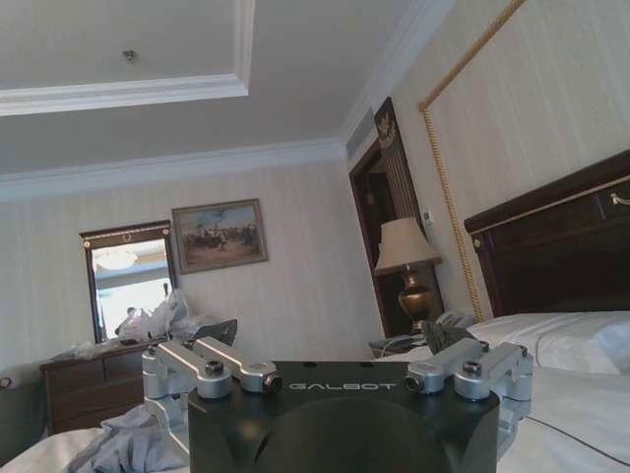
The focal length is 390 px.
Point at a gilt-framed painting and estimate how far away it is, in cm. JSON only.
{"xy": [219, 234], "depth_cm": 358.0}
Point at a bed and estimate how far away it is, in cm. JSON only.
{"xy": [580, 395], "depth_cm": 67.0}
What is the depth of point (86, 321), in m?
3.229
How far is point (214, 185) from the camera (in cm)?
366.9
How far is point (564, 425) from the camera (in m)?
0.579
